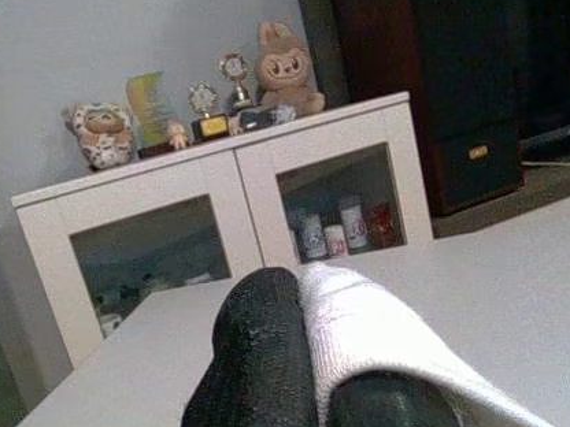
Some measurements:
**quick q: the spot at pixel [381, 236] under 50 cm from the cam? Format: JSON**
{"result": false}

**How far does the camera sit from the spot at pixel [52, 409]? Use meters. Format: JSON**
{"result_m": 0.482}

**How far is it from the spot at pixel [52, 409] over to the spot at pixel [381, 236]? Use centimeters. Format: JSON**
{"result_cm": 82.1}

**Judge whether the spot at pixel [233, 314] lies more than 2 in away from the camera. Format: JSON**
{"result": true}

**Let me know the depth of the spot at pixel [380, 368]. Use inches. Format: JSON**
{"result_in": 2.6}

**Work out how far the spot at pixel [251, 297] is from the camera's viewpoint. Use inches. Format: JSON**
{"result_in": 3.3}

